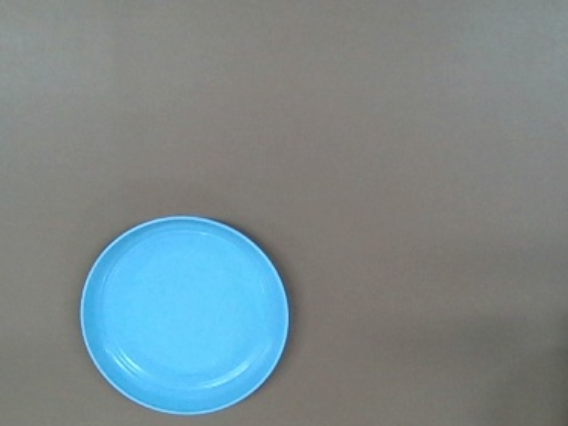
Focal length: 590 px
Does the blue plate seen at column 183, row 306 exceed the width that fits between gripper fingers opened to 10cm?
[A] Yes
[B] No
[A]

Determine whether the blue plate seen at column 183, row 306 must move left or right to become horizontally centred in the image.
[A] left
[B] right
[B]

